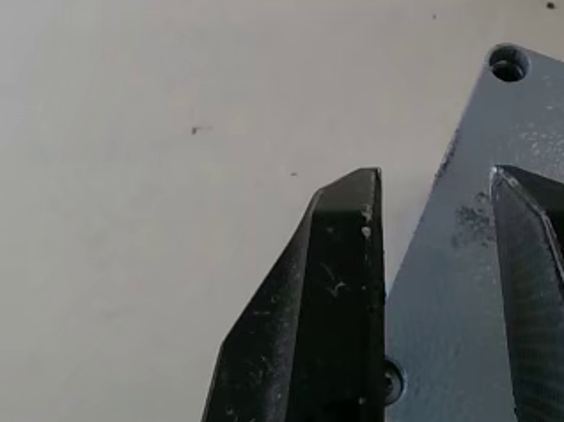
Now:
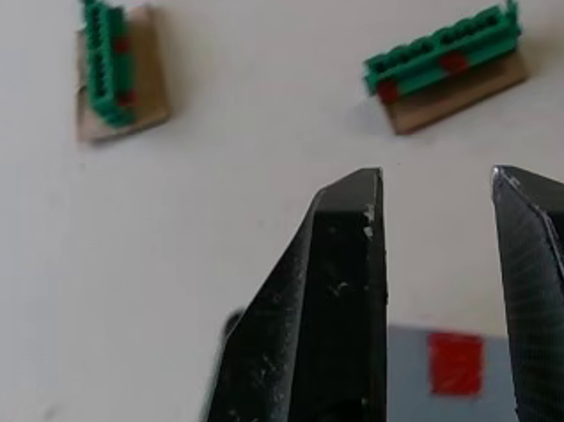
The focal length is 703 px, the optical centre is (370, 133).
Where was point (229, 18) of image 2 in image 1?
out of view
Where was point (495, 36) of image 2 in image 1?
out of view
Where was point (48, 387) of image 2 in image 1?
[202, 104]
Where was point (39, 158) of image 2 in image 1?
out of view
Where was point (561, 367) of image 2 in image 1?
on the gripper
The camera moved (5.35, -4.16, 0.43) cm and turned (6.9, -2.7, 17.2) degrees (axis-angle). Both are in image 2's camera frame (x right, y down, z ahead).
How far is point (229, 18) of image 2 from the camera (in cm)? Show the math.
Match in image 1: out of view, so can't triangulate
Estimated depth ≈ 24.7 cm
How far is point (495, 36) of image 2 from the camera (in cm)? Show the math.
Match in image 1: out of view, so can't triangulate
Estimated depth ≈ 20.6 cm
